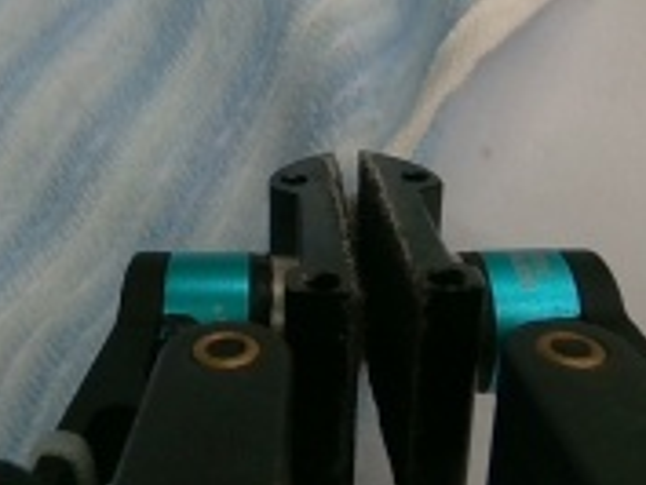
**Pick the nearer of point (516, 289) and point (1, 264).**
Point (516, 289) and point (1, 264) differ in depth, and the closer of them is point (516, 289).

**Could you check which is nearer to the camera, point (330, 260) or point (538, 165)?**
Looking at point (330, 260) and point (538, 165), what sits nearer the lens is point (330, 260).

**Estimate the real-world distance between point (1, 264) and point (516, 289). (in cm)**
distance from point (1, 264) to point (516, 289) is roughly 8.0 cm

**If you stretched a string from point (538, 165) straight to point (224, 406), how long would it be? (in cm)**
The actual distance between point (538, 165) and point (224, 406) is close to 8.3 cm.

**Which sits in front relative to the camera, point (224, 406) or point (264, 34)?**
In the comparison between point (224, 406) and point (264, 34), the closer to the camera is point (224, 406).

**Point (282, 158) is how far from the camera? (in cm)**
Seen from the camera, point (282, 158) lies at a depth of 12.8 cm.

**Now find how far point (282, 158) is from point (264, 34). (in cm)**
Taking depth into account, point (264, 34) and point (282, 158) are 2.5 cm apart.

